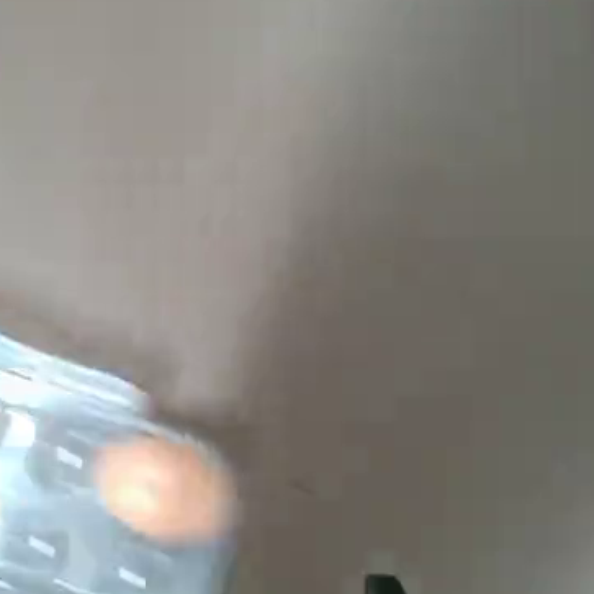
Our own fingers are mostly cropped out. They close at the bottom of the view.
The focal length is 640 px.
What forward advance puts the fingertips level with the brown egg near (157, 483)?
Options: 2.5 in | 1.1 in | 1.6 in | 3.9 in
3.9 in
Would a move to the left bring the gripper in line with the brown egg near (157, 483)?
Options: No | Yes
Yes
